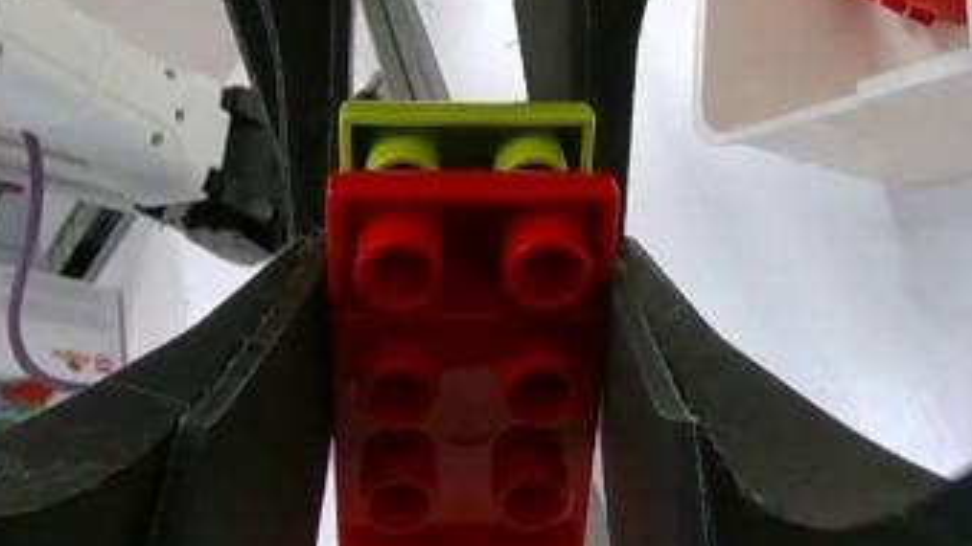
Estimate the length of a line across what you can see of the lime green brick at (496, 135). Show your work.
True span ≈ 3.2 cm
Edges: (340, 134), (593, 137)
Apparent span = √((593 − 340)² + (137 − 134)²) = 253 px
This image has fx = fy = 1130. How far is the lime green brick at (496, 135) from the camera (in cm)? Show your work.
Distance from the camera = focal length × true span / apparent span = 1130 × 3.2 / 253 = 14.3 cm
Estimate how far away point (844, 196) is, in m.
0.441
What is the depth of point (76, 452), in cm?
7.7
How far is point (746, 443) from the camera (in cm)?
8.0
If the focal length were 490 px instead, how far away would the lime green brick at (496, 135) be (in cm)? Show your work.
Distance from the camera = focal length × true span / apparent span = 490 × 3.2 / 253 = 6.2 cm
